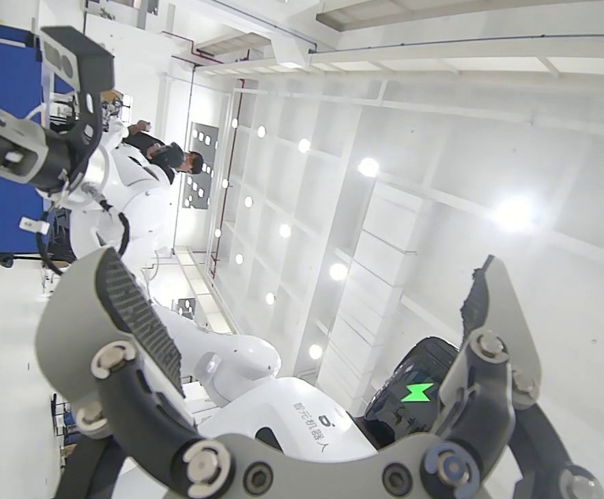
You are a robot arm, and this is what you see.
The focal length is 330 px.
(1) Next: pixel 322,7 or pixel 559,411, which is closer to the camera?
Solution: Pixel 559,411
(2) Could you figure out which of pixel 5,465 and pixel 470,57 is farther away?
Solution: Pixel 470,57
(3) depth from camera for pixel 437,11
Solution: 4.55 meters
